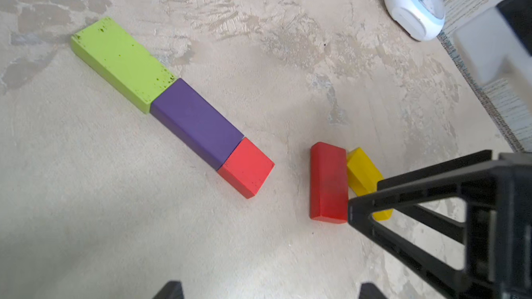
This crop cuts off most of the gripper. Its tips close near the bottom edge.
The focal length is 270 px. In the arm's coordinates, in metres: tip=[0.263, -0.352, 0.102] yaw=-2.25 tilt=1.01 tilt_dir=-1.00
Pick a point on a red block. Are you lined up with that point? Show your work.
Red block: at (328, 182)
Going straight down, the gripper lands at: (213, 292)
Offset right in the image ≈ 0.087 m
Offset up in the image ≈ 0.078 m
Image right, in the arm's axes = (cos(yaw), sin(yaw)) = (cos(-2.25), sin(-2.25)) = (-0.628, -0.778)
Image up, in the arm's axes = (-sin(yaw), cos(yaw)) = (0.778, -0.628)
Move = offset right × image right + offset up × image up = 0.087 × (-0.628, -0.778) + 0.078 × (0.778, -0.628) = (0.006, -0.117) m
Target = tip + move = (0.263, -0.352) + (0.006, -0.117) = (0.269, -0.469) m
Distance to move = √(0.006² + (-0.117)²) = 0.117 m
Lined up (within 0.02 m)? 0.117 ≥ 0.02, so no
